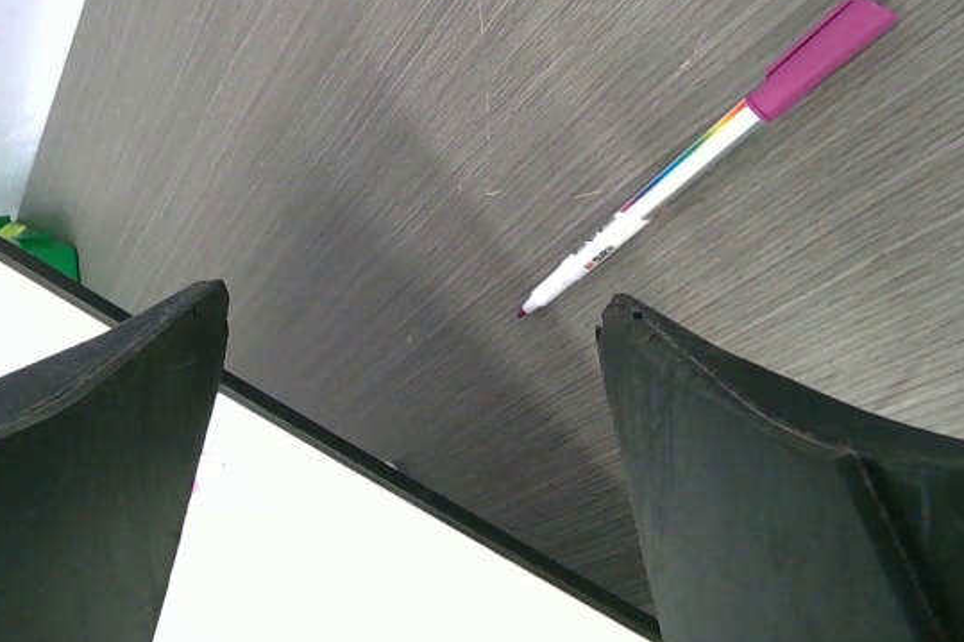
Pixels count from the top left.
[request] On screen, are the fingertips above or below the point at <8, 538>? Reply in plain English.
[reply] In the picture, the fingertips are above the point at <8, 538>.
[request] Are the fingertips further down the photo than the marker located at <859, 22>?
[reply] Yes.
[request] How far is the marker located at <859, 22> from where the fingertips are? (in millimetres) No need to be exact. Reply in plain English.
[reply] 147 millimeters from the fingertips.
